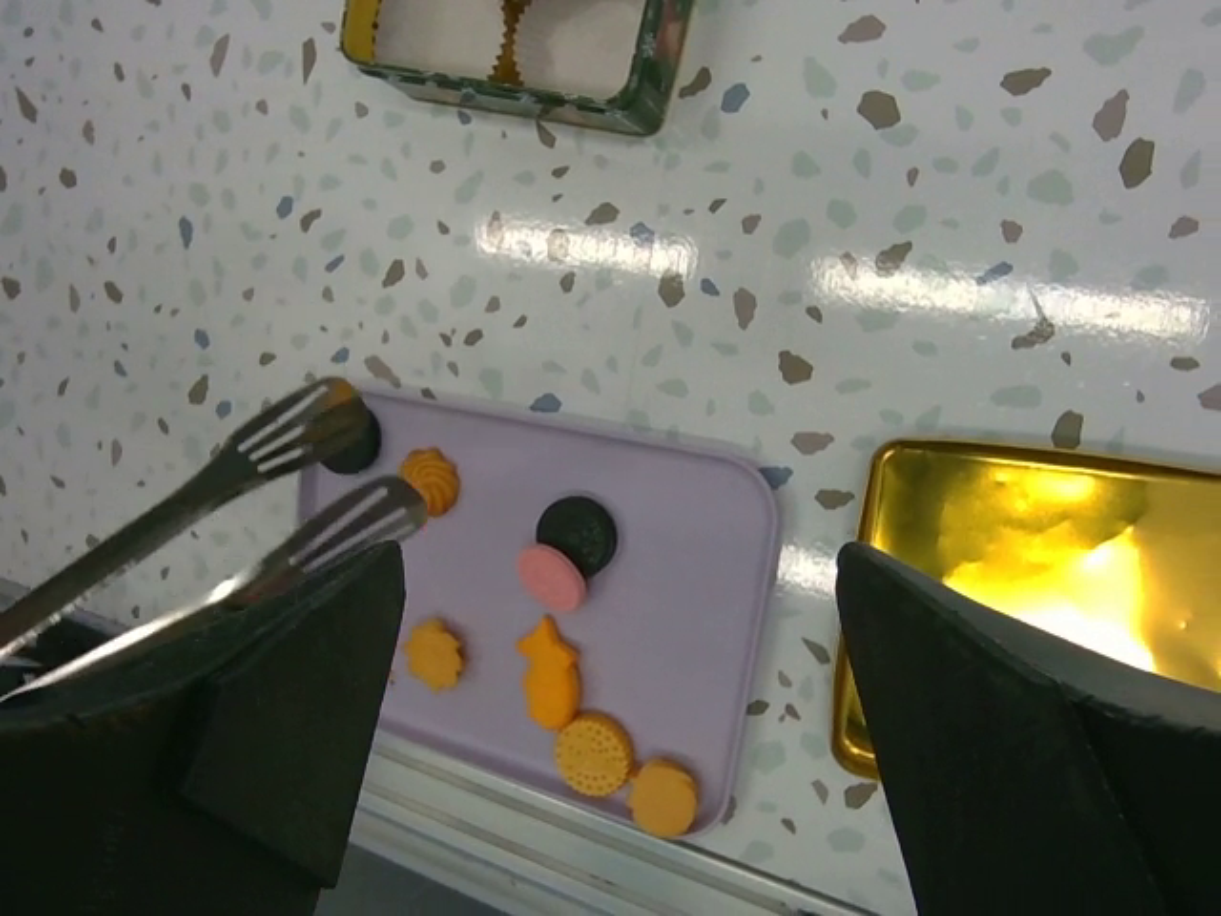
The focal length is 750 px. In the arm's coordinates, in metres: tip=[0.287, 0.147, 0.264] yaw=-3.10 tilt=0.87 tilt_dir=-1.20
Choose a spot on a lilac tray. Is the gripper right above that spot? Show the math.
Lilac tray: pixel (668, 624)
Going straight down, the gripper lands at: (799, 471)
Offset right in the picture ≈ -0.070 m
Offset up in the picture ≈ -0.086 m
Picture right, in the arm's axes = (cos(yaw), sin(yaw)) = (cos(-3.10), sin(-3.10)) = (-0.999, -0.042)
Picture up, in the arm's axes = (-sin(yaw), cos(yaw)) = (0.042, -0.999)
Move = offset right × picture right + offset up × picture up = -0.070 × (-0.999, -0.042) + (-0.086) × (0.042, -0.999) = (0.066, 0.089) m
New position = tip + move = (0.287, 0.147) + (0.066, 0.089) = (0.353, 0.236) m
Length of the move = √(0.066² + 0.089²) = 0.111 m
Lined up (within 0.02 m)? 0.111 ≥ 0.02, so no
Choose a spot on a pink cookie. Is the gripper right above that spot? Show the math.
Pink cookie: pixel (548, 573)
Going straight down, the gripper lands at: (799, 471)
Offset right in the picture ≈ -0.134 m
Offset up in the picture ≈ -0.057 m
Picture right, in the arm's axes = (cos(yaw), sin(yaw)) = (cos(-3.10), sin(-3.10)) = (-0.999, -0.042)
Picture up, in the arm's axes = (-sin(yaw), cos(yaw)) = (0.042, -0.999)
Move = offset right × picture right + offset up × picture up = -0.134 × (-0.999, -0.042) + (-0.057) × (0.042, -0.999) = (0.131, 0.063) m
New position = tip + move = (0.287, 0.147) + (0.131, 0.063) = (0.418, 0.210) m
Length of the move = √(0.131² + 0.063²) = 0.145 m
Lined up (within 0.02 m)? 0.145 ≥ 0.02, so no
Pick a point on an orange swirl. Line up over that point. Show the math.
Orange swirl: pixel (430, 472)
Going straight down, the gripper lands at: (799, 471)
Offset right in the picture ≈ -0.214 m
Offset up in the picture ≈ -0.004 m
Picture right, in the arm's axes = (cos(yaw), sin(yaw)) = (cos(-3.10), sin(-3.10)) = (-0.999, -0.042)
Picture up, in the arm's axes = (-sin(yaw), cos(yaw)) = (0.042, -0.999)
Move = offset right × picture right + offset up × picture up = -0.214 × (-0.999, -0.042) + (-0.004) × (0.042, -0.999) = (0.214, 0.013) m
New position = tip + move = (0.287, 0.147) + (0.214, 0.013) = (0.501, 0.160) m
Length of the move = √(0.214² + 0.013²) = 0.214 m
Lined up before the move (within 0.02 m)? 0.214 ≥ 0.02, so no
